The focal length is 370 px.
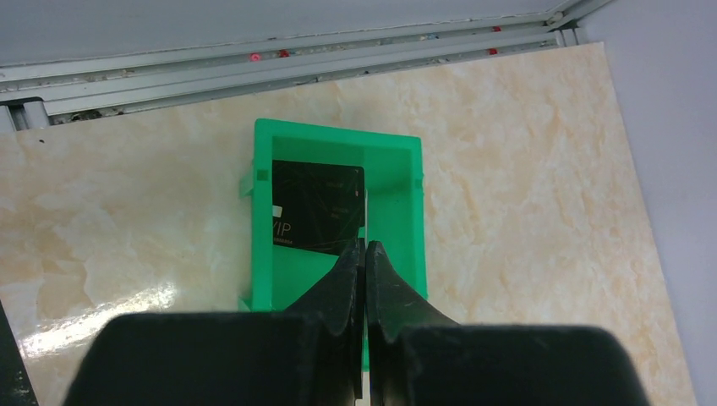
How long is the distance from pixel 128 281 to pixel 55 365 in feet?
0.205

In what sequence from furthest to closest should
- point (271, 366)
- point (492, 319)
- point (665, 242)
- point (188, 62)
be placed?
point (665, 242) > point (492, 319) > point (188, 62) > point (271, 366)

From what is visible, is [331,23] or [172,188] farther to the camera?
[331,23]

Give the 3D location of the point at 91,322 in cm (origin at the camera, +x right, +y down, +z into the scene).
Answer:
(-18.0, 7.9, 23.8)

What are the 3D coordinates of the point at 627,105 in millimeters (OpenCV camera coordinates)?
(383, -142, 526)

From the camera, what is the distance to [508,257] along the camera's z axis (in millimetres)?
406

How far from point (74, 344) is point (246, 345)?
0.279m

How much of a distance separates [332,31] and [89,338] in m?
0.329

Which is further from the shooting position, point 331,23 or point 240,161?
point 331,23

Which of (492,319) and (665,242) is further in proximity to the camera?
(665,242)

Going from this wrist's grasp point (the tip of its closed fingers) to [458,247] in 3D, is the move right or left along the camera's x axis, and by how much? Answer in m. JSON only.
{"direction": "right", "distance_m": 0.097}

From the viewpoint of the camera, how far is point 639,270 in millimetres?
517

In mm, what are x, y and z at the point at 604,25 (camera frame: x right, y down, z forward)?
(347, -255, 520)

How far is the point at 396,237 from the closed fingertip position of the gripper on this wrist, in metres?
0.131

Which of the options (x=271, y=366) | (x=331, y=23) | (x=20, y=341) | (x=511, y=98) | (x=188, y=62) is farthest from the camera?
(x=511, y=98)

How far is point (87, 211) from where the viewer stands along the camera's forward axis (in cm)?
24.2

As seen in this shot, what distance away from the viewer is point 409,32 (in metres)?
0.398

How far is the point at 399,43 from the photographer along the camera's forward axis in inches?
15.50

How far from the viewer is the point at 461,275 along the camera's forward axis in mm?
375

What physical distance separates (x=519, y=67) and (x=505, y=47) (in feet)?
0.132

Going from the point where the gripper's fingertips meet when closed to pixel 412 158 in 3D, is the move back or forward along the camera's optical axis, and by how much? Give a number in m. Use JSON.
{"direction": "forward", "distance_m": 0.114}

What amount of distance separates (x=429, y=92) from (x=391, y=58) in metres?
0.054

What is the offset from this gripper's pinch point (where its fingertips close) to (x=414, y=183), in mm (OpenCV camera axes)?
(36, -33, 114)

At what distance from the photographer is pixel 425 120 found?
0.372m

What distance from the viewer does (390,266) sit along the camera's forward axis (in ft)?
0.370

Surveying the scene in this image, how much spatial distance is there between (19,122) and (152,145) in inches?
3.21

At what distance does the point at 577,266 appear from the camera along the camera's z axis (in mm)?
456
